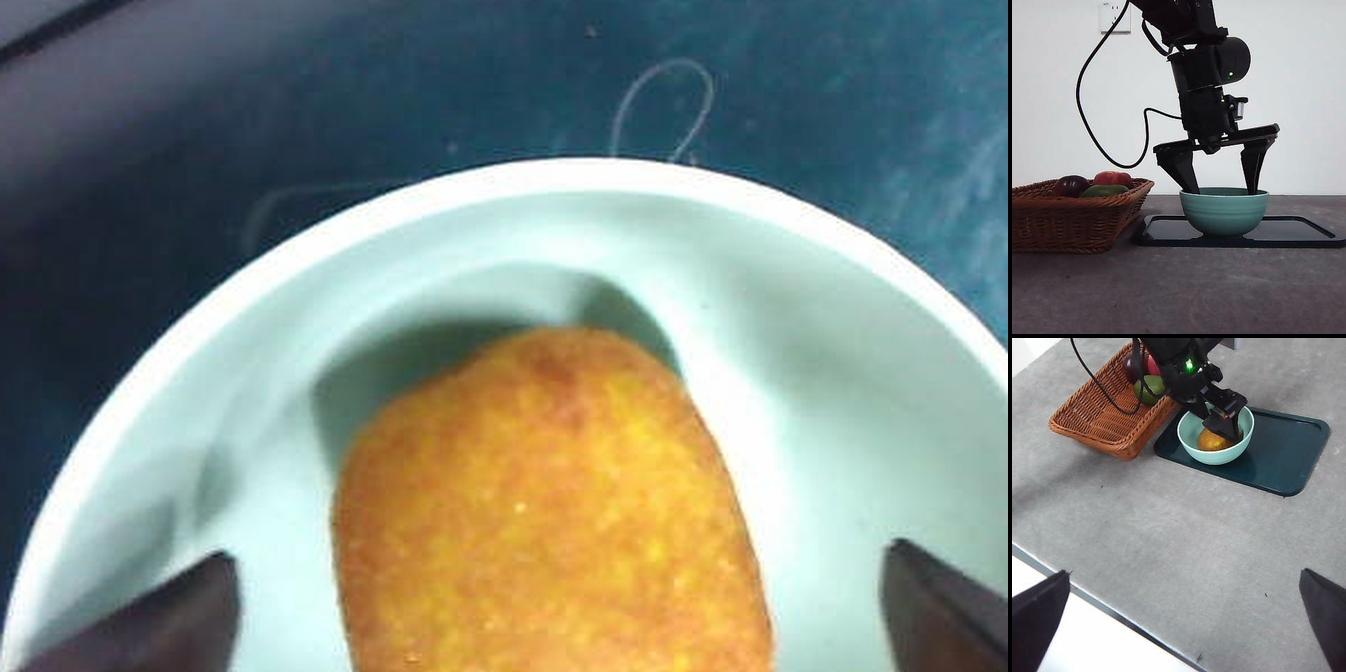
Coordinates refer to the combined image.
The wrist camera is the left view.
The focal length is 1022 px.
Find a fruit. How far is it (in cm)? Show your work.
Position in the image: (552, 594)
Opposite edges: (349, 648), (758, 559)
Span in the image = sqrt((758 - 349)^2 + (648 - 559)^2) = 419 px
Physical span ≈ 5.3 cm
Depth = focal length * physical span / span in the image = 1022 * 5.3 / 419 = 12.9 cm
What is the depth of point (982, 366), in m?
0.115
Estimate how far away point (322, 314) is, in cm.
13.4
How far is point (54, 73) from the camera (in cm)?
15.6
